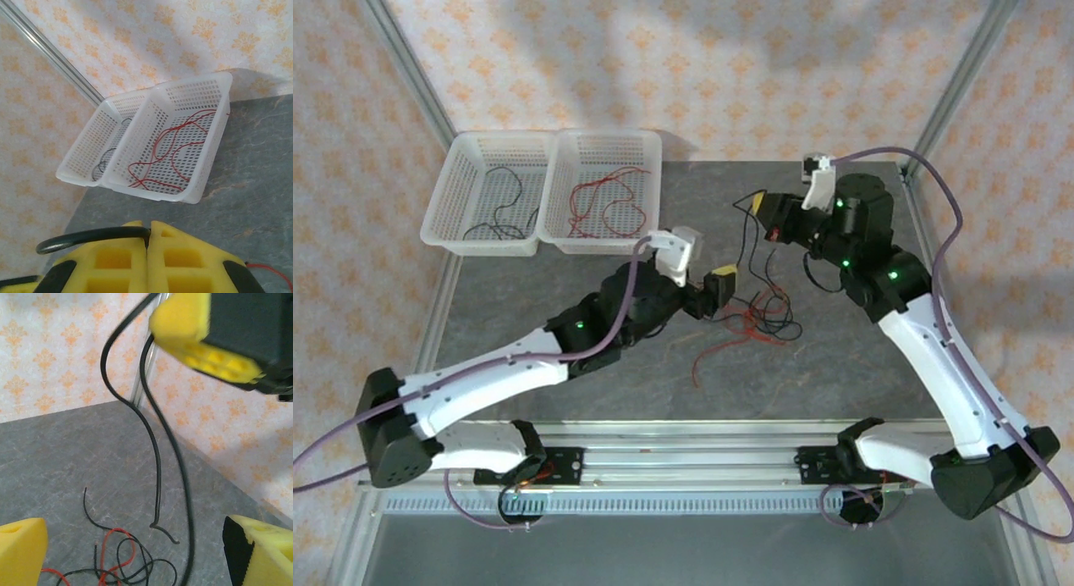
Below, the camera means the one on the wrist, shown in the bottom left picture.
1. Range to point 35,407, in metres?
It's 0.641 m away.
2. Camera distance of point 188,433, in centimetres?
I'd say 79.5 cm.
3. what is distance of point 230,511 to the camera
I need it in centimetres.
It's roughly 56.5 cm from the lens.
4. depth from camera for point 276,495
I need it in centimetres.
Close to 64.2 cm.
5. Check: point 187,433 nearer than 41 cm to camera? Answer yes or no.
No.
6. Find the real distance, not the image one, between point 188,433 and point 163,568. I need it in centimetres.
approx 46.5 cm
